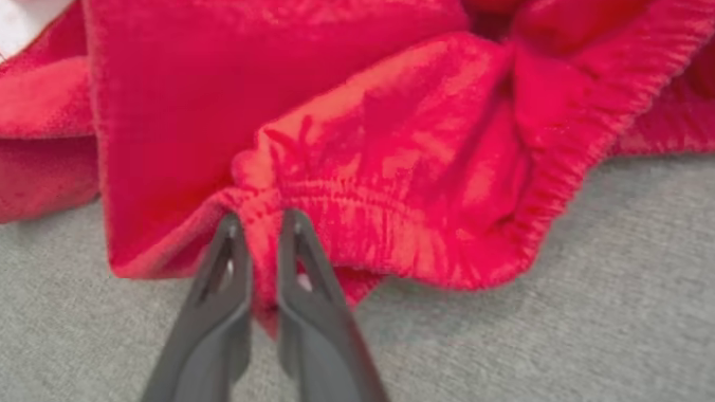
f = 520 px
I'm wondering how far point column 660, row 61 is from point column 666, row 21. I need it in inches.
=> 0.3 inches
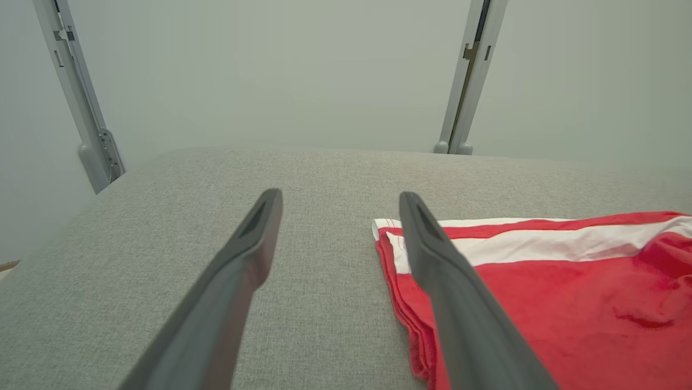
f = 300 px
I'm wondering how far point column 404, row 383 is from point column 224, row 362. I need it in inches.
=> 6.5 inches
